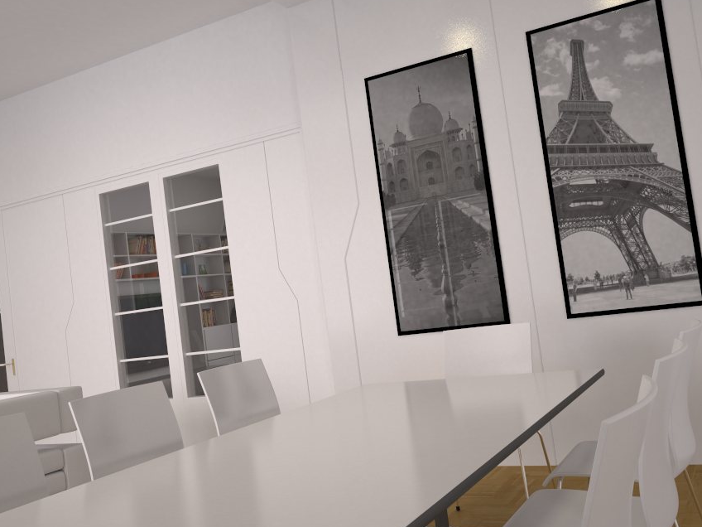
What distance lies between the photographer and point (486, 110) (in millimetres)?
4631

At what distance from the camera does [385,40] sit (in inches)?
195

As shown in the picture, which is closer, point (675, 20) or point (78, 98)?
point (675, 20)

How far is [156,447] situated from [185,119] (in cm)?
367

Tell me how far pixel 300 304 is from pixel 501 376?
2424mm

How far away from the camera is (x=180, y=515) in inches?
67.6

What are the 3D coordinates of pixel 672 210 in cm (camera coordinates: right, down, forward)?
(181, -30, 409)

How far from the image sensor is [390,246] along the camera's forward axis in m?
4.96

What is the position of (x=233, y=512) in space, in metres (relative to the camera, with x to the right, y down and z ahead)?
(-0.27, 0.56, 1.68)

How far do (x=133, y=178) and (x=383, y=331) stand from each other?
275cm

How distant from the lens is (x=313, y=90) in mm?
5251

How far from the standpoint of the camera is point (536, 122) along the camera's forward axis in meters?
4.48

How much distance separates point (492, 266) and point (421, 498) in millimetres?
3153

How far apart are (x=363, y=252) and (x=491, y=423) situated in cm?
285

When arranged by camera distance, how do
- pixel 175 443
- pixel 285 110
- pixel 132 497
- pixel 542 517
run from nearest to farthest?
pixel 132 497, pixel 542 517, pixel 175 443, pixel 285 110

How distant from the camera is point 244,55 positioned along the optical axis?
18.9 ft

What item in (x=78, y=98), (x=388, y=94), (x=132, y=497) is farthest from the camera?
(x=78, y=98)

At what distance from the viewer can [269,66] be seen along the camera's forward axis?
5.63 meters

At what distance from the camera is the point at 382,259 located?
16.4ft

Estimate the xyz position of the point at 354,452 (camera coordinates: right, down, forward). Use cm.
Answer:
(1, 55, 215)

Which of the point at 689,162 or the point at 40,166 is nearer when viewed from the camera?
the point at 689,162

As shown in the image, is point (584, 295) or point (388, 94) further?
point (388, 94)

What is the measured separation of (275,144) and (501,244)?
78.7 inches
